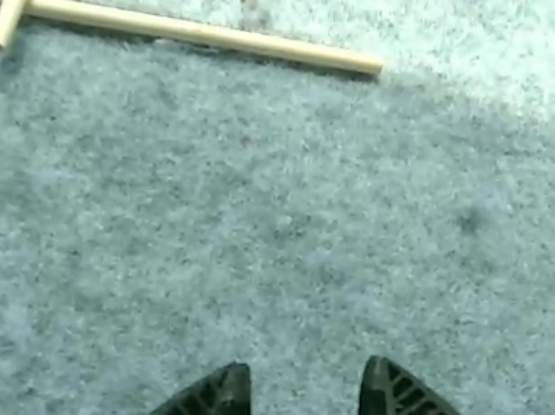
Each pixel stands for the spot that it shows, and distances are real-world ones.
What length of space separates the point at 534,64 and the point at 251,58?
3.63 inches

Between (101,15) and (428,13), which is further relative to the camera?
(428,13)

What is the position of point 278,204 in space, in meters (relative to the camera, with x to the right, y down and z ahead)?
(0.000, -0.001, 0.170)

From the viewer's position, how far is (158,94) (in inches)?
6.89

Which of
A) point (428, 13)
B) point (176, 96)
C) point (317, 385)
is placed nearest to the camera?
point (317, 385)

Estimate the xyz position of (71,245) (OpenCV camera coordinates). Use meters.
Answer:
(-0.051, 0.010, 0.157)

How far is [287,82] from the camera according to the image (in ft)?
0.604

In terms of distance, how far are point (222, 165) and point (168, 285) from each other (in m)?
0.036

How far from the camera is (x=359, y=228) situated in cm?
17.2

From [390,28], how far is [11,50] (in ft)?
0.359

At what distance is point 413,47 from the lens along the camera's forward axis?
0.197 meters

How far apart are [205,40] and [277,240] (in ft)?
0.204

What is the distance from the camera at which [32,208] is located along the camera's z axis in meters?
0.159

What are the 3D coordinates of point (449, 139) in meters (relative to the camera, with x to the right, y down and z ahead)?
(0.051, -0.020, 0.187)

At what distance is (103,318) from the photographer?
0.152 metres

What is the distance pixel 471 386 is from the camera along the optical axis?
16.1 centimetres

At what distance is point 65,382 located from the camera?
0.476 feet

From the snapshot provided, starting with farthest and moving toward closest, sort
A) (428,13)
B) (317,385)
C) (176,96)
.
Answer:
(428,13), (176,96), (317,385)

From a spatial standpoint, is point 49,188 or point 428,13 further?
point 428,13

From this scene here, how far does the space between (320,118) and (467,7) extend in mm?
67

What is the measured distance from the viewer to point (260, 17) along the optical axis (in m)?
0.190

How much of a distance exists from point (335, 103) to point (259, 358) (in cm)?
7.8

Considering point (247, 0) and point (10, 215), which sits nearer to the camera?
point (10, 215)
